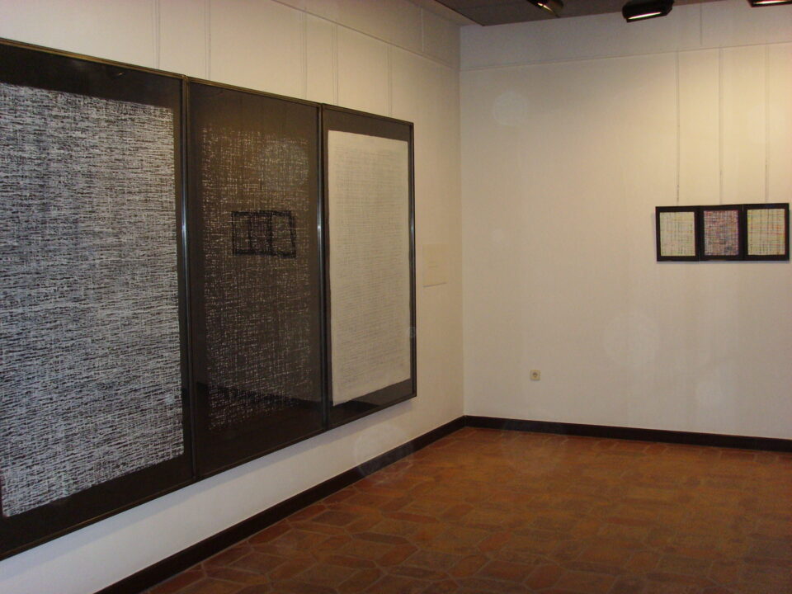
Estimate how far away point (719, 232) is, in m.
6.031
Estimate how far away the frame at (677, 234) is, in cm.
617.6
